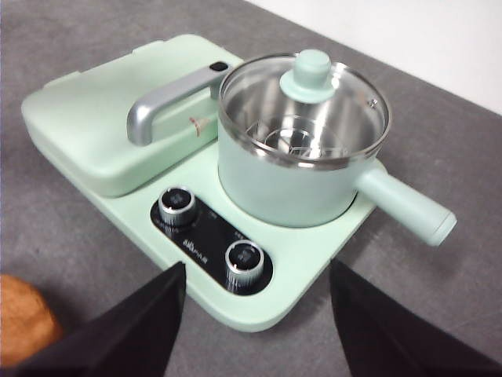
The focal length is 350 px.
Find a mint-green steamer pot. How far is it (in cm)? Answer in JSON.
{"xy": [303, 123], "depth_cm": 38.3}
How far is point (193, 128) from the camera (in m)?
0.38
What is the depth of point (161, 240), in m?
0.32
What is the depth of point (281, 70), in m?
0.37
